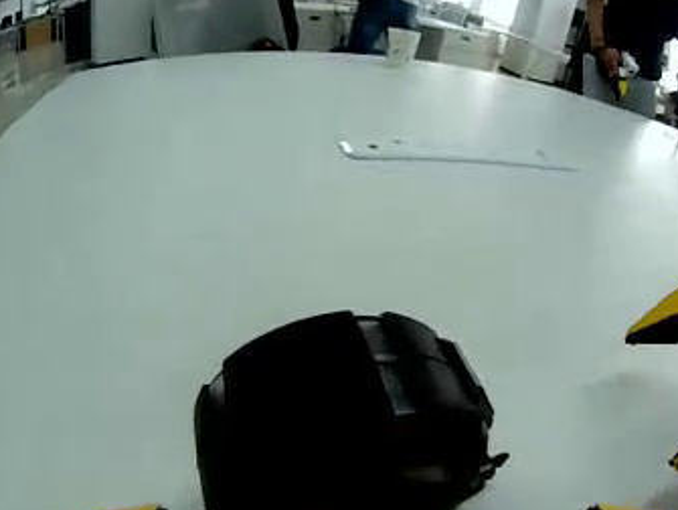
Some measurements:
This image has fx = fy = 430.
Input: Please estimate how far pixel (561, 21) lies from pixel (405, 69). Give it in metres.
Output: About 6.05 metres
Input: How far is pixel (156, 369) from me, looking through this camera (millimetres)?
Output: About 195 millimetres
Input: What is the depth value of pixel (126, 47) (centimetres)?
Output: About 438 centimetres
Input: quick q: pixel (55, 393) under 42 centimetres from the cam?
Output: Yes
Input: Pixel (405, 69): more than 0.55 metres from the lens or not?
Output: Yes
